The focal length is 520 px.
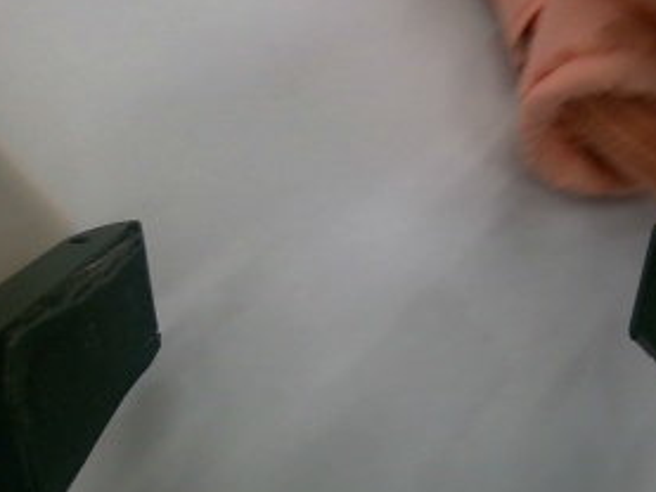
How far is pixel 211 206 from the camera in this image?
131mm

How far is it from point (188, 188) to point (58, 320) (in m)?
0.07

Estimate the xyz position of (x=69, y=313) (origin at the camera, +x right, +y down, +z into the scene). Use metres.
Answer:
(-0.033, 0.009, 0.069)

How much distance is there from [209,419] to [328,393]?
0.085 feet

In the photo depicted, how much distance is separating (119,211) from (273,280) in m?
0.04

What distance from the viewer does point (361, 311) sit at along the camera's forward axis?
4.80 inches

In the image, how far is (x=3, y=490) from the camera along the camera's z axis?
6.2 centimetres

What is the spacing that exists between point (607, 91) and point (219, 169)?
0.10m

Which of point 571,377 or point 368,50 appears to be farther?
point 368,50

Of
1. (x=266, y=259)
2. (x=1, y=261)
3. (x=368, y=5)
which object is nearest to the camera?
(x=1, y=261)

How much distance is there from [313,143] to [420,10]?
6.2 centimetres

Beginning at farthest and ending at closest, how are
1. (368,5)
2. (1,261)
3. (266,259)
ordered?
(368,5) → (266,259) → (1,261)

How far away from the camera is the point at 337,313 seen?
122 millimetres

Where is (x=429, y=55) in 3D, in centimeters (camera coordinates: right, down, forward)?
(3.1, -5.8, 15.6)

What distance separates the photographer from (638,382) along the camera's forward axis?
11.8 cm

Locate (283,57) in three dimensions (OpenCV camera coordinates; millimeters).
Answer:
(-13, -55, 151)

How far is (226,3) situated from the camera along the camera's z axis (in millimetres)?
158

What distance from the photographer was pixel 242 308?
121 mm

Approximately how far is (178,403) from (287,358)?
0.03 m

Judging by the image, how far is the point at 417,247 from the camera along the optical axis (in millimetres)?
129

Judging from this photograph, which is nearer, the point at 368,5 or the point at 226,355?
the point at 226,355

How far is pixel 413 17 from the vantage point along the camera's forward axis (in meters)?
0.16
